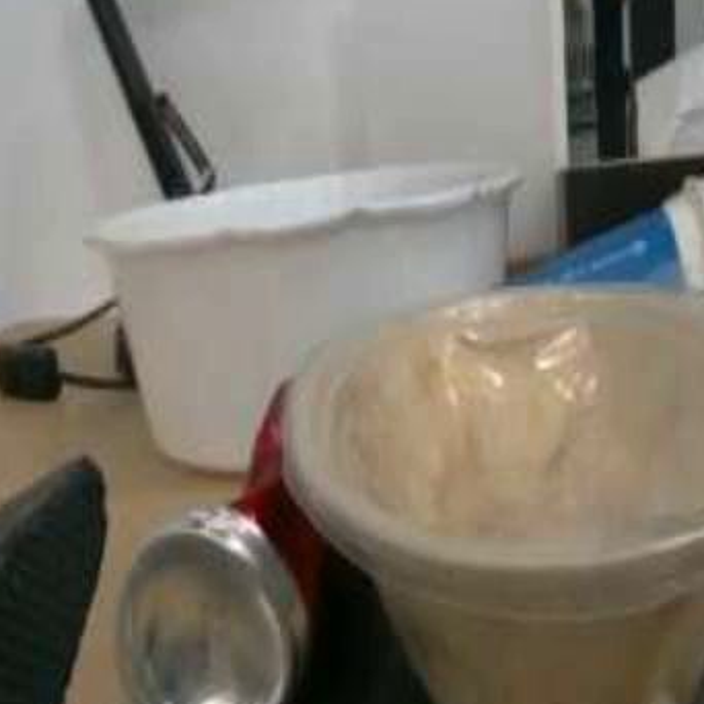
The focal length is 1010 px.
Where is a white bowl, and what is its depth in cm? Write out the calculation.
Location: (239, 280)
Edge pixels: (133, 358), (507, 231)
Size in the image = sqrt((507 - 133)^2 + (358 - 231)^2) = 395 px
Physical size: about 18.1 cm
Depth = focal length * physical size / size in the image = 1010 * 18.1 / 395 = 46.3 cm
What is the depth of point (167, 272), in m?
0.437
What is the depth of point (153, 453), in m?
0.514
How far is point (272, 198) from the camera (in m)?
0.623
